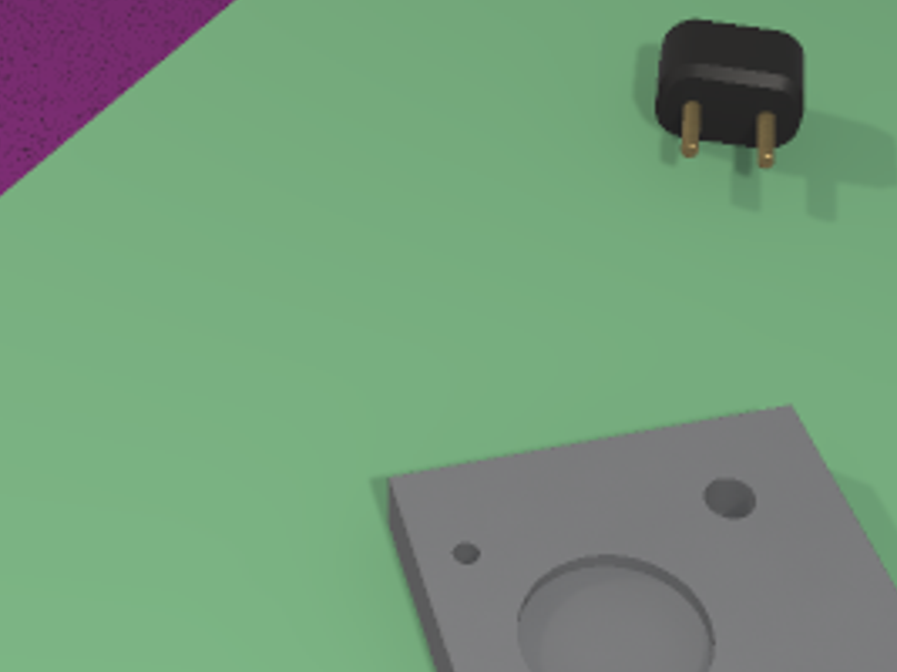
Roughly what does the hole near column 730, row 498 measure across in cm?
1
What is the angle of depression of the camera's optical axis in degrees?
44
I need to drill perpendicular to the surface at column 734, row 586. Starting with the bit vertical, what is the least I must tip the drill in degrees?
0
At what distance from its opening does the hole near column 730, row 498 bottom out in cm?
1
